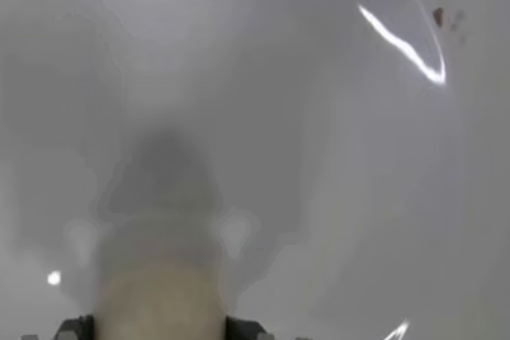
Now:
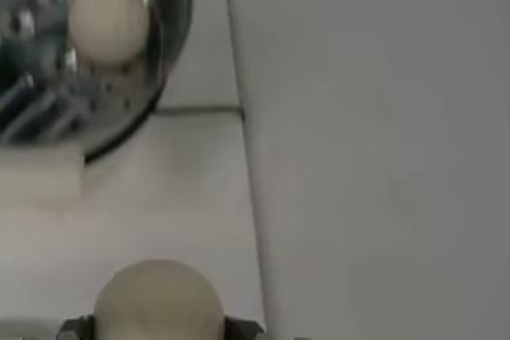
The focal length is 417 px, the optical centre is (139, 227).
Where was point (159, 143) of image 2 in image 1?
out of view
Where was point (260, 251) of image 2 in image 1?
out of view
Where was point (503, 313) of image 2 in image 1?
out of view
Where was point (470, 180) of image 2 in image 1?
out of view
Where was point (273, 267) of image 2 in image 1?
out of view
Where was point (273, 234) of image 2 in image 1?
out of view
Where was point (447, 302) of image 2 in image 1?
out of view
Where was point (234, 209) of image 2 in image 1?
out of view
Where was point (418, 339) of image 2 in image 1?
out of view
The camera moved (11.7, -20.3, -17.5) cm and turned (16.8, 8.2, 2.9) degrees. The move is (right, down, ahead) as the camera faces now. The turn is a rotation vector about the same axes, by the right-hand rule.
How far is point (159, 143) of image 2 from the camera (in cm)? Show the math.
In image 1: out of view, so can't triangulate
Estimated depth ≈ 52.9 cm
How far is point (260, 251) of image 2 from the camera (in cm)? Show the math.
In image 1: out of view, so can't triangulate
Estimated depth ≈ 53.0 cm
